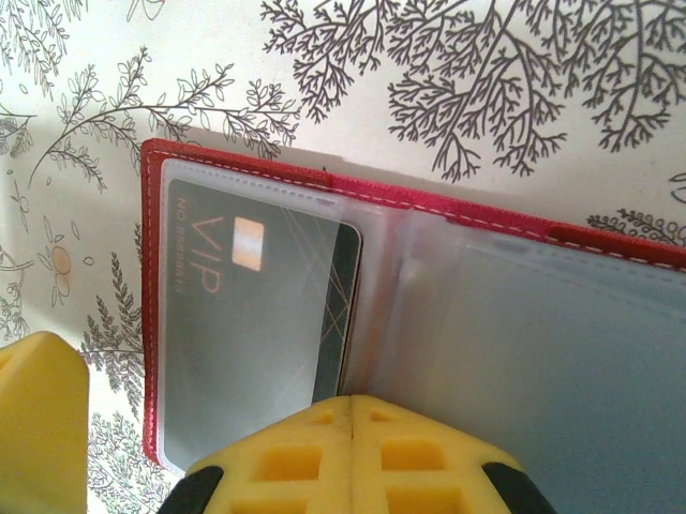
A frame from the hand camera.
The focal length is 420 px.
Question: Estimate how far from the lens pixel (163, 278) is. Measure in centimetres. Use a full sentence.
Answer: From the viewpoint of this photo, pixel (163, 278) is 11.6 cm away.

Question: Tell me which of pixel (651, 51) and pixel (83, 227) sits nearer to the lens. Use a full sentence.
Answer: Between pixel (83, 227) and pixel (651, 51), the nearer to the camera turns out to be pixel (651, 51).

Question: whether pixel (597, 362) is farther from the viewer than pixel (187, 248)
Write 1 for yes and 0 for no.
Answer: 0

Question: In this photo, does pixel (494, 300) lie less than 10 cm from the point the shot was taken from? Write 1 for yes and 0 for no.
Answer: 1

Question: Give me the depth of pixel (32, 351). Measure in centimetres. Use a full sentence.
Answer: From where the picture was taken, pixel (32, 351) is about 8.6 cm away.

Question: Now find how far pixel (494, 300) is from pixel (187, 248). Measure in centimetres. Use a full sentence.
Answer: In the real scene, pixel (187, 248) and pixel (494, 300) are separated by 7.5 cm, point to point.

